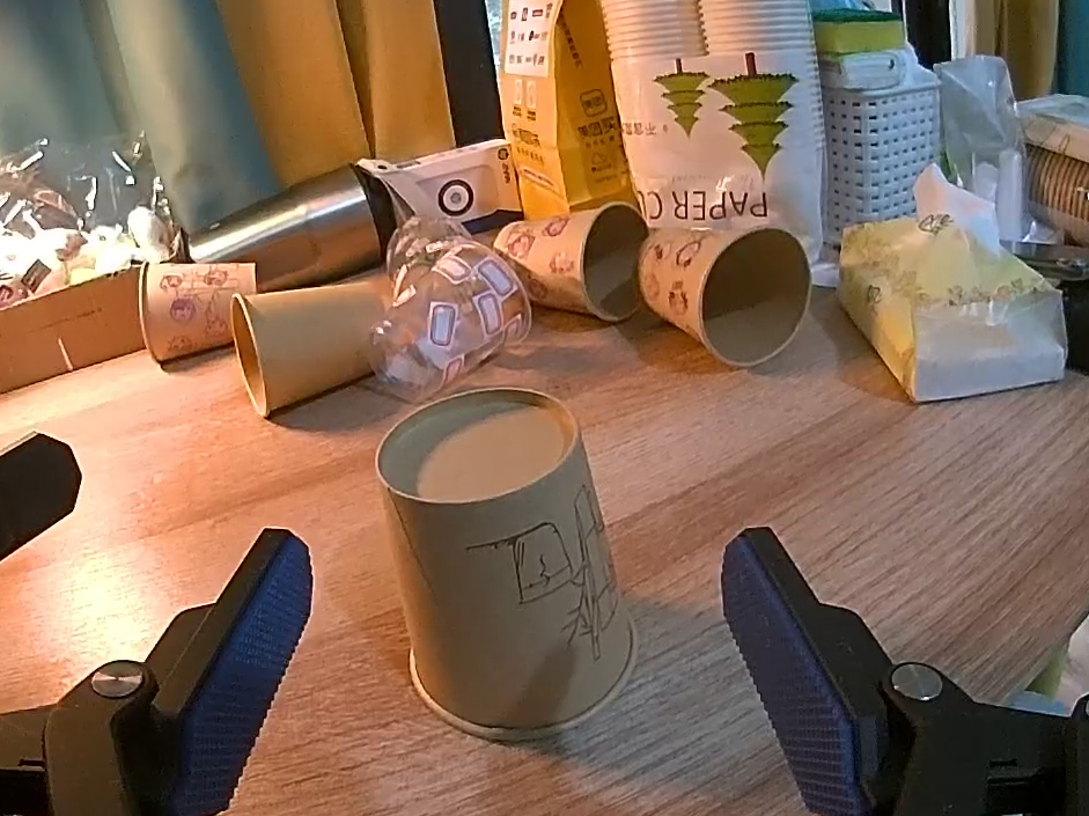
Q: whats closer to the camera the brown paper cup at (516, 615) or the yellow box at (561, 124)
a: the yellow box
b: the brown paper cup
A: b: the brown paper cup
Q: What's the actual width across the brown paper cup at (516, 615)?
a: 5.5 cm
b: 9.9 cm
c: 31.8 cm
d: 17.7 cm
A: a: 5.5 cm
